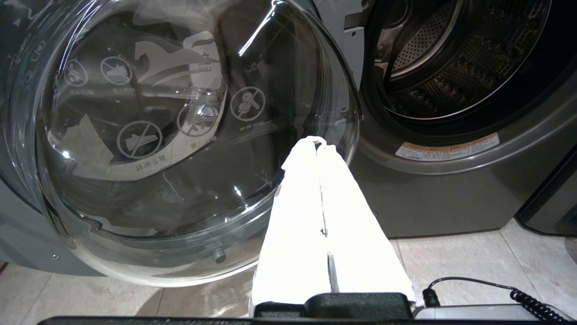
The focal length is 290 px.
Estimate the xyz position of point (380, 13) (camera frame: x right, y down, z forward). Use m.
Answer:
(0.164, -0.269, 0.505)

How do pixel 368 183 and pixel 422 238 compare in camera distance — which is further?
pixel 422 238

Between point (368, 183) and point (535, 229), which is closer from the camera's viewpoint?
point (368, 183)

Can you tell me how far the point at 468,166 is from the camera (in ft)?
2.35

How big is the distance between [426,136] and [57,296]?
109.2 cm

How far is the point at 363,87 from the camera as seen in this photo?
59.5 centimetres

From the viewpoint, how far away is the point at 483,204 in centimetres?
82.2

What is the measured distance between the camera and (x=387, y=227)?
0.88 meters

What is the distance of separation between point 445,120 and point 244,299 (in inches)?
28.48

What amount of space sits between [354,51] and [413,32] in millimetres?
672

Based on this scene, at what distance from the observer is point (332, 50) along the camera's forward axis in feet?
1.38

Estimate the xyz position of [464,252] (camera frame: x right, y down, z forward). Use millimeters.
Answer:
(547, 253, 892)

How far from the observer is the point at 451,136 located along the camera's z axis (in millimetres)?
703

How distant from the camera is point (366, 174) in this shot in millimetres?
729

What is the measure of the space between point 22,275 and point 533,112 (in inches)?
56.96

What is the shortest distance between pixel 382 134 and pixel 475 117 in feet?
0.87

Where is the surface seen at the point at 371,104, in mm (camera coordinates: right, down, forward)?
(183, -137, 626)

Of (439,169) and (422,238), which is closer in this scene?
(439,169)

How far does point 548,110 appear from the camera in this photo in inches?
25.65

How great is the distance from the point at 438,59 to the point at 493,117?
1.264ft

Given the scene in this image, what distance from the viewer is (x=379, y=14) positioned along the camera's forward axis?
1.661 feet
